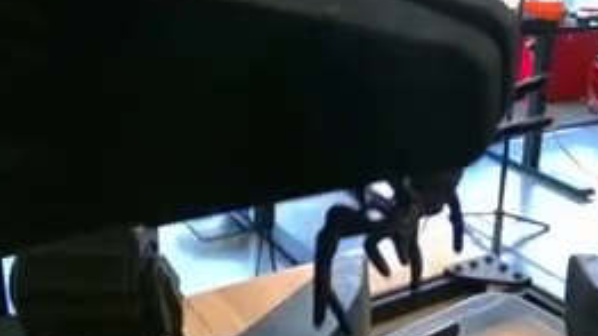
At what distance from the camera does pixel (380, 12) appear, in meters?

I'd say 0.061 meters.

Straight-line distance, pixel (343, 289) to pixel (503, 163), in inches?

The distance is about 136.5 inches.

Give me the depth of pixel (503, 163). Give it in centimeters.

Somewhere near 342.4 centimeters.

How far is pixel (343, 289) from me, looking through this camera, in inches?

Somewhere near 3.7 inches.

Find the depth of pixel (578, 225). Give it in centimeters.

Roughly 294.2 centimeters.

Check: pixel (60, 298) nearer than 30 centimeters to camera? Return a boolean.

False

